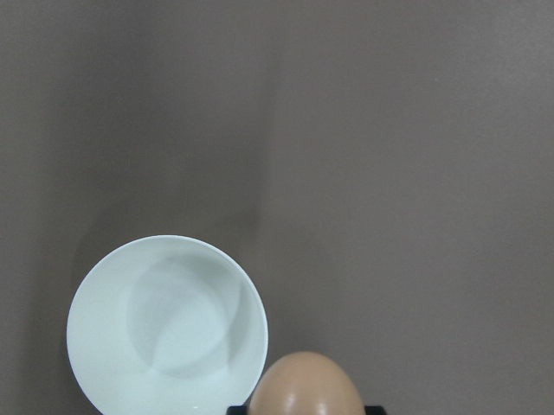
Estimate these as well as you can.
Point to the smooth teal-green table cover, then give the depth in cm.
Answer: smooth teal-green table cover not visible
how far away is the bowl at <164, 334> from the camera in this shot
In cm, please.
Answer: about 28.3 centimeters
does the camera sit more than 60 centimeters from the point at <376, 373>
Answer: no
